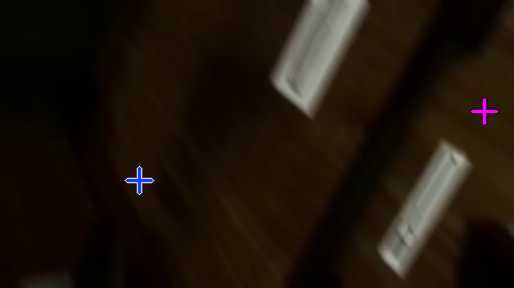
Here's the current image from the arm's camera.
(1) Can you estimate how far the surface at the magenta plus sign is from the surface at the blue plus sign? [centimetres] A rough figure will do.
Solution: 43 centimetres
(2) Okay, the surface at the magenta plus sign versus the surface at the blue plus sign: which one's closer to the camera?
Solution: the surface at the magenta plus sign
